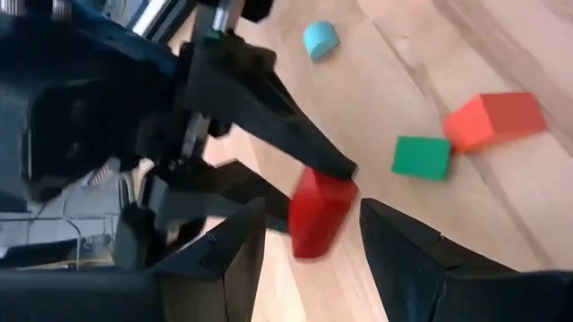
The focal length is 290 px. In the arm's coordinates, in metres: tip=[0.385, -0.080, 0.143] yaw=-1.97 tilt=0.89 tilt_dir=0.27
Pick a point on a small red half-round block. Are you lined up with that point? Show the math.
Small red half-round block: at (325, 195)
Going straight down, the gripper lands at: (318, 215)
Error right in the image ≈ 0.004 m
Error up in the image ≈ 0.007 m
Image right, in the arm's axes = (cos(yaw), sin(yaw)) = (cos(-1.97), sin(-1.97)) = (-0.389, -0.921)
Image up, in the arm's axes = (-sin(yaw), cos(yaw)) = (0.921, -0.389)
Move = error right · image right + error up · image up = 0.004 · (-0.389, -0.921) + 0.007 · (0.921, -0.389) = (0.005, -0.006) m
Target = tip + move = (0.385, -0.080) + (0.005, -0.006) = (0.390, -0.086) m
Distance to move = √(0.005² + (-0.006)²) = 0.008 m
Lined up (within 0.02 m)? 0.008 < 0.02, so yes
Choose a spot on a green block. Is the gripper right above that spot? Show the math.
Green block: at (423, 152)
Going straight down, the gripper lands at: (318, 215)
Error right in the image ≈ 0.015 m
Error up in the image ≈ 0.057 m
Image right, in the arm's axes = (cos(yaw), sin(yaw)) = (cos(-1.97), sin(-1.97)) = (-0.389, -0.921)
Image up, in the arm's axes = (-sin(yaw), cos(yaw)) = (0.921, -0.389)
Move = error right · image right + error up · image up = 0.015 · (-0.389, -0.921) + 0.057 · (0.921, -0.389) = (0.047, -0.036) m
Target = tip + move = (0.385, -0.080) + (0.047, -0.036) = (0.432, -0.116) m
Distance to move = √(0.047² + (-0.036)²) = 0.059 m
Lined up (within 0.02 m)? 0.059 ≥ 0.02, so no
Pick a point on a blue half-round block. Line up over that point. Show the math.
Blue half-round block: at (320, 38)
Going straight down, the gripper lands at: (318, 215)
Error right in the image ≈ -0.066 m
Error up in the image ≈ 0.200 m
Image right, in the arm's axes = (cos(yaw), sin(yaw)) = (cos(-1.97), sin(-1.97)) = (-0.389, -0.921)
Image up, in the arm's axes = (-sin(yaw), cos(yaw)) = (0.921, -0.389)
Move = error right · image right + error up · image up = -0.066 · (-0.389, -0.921) + 0.200 · (0.921, -0.389) = (0.210, -0.017) m
Target = tip + move = (0.385, -0.080) + (0.210, -0.017) = (0.595, -0.097) m
Distance to move = √(0.210² + (-0.017)²) = 0.211 m
Lined up before the move (within 0.02 m)? 0.211 ≥ 0.02, so no
